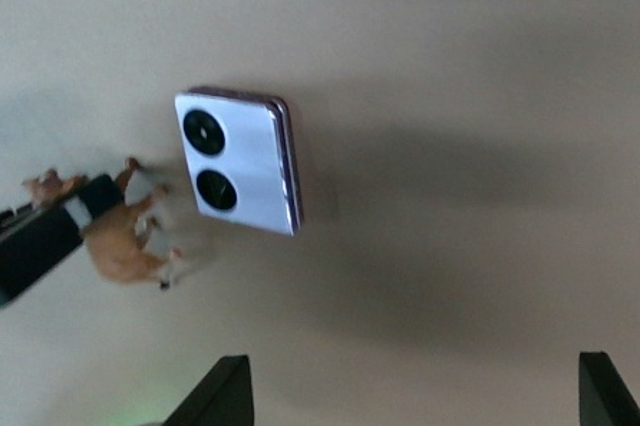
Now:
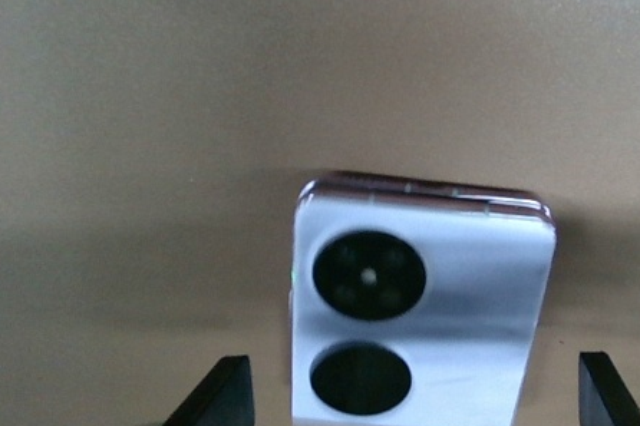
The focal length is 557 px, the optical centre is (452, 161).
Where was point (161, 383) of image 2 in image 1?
out of view
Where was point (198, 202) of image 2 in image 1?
out of view
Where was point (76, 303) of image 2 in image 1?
out of view
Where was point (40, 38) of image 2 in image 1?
out of view
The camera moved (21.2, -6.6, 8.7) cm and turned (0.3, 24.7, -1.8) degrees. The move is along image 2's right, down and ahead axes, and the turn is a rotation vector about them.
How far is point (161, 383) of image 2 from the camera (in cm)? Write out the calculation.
Same point in image 1: out of view, so can't triangulate
Depth ≈ 19.2 cm
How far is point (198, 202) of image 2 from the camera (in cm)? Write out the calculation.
Same point in image 1: out of view, so can't triangulate
Depth ≈ 16.4 cm
